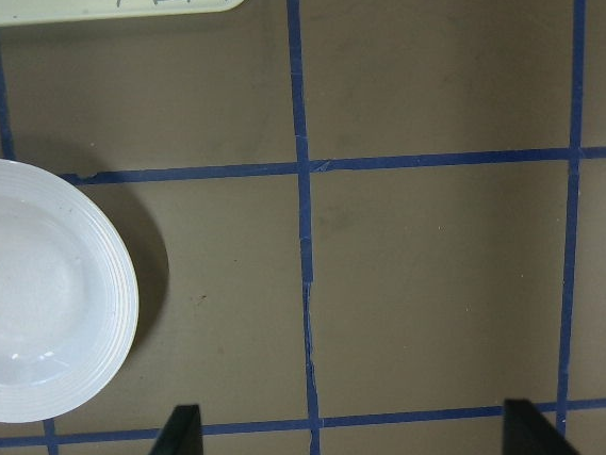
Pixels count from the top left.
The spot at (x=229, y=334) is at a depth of 449 mm.
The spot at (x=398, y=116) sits 419 mm from the camera.
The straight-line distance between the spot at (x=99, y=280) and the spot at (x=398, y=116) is 287 mm.
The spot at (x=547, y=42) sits 411 mm from the camera.
